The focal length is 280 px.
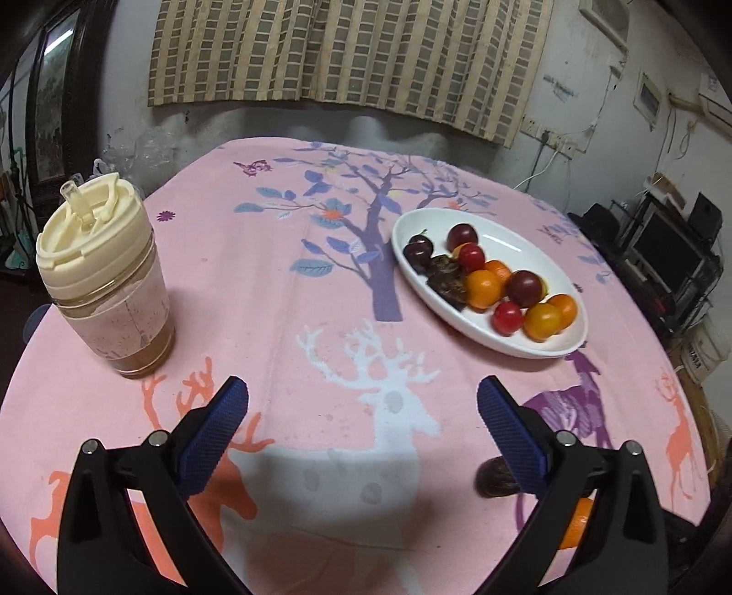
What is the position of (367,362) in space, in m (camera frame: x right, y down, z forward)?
(0.003, 0.045, 0.207)

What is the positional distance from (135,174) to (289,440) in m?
1.244

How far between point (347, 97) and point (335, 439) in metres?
0.936

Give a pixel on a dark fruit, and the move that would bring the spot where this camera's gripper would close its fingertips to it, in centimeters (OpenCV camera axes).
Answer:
[494, 478], offset (8.4, 7.7, 0.7)

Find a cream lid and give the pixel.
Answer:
(103, 279)

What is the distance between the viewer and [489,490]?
5.28 inches

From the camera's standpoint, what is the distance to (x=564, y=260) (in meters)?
0.430

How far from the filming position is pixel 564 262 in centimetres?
42.5

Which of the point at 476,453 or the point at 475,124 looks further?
the point at 475,124

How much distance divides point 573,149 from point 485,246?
1.175 m

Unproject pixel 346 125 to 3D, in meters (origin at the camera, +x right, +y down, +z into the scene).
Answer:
(-0.061, -0.661, 0.908)

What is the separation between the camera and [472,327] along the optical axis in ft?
0.677

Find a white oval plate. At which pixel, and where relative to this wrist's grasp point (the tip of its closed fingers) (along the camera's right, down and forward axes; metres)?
[531,250], offset (0.251, -0.111, 0.229)

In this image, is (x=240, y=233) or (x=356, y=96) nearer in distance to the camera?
(x=240, y=233)

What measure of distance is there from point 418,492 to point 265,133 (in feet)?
3.776

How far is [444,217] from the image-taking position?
14.68 inches

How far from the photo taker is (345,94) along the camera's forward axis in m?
0.722

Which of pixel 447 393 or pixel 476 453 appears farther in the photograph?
pixel 447 393

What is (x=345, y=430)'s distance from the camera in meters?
0.166

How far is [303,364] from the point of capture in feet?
0.637
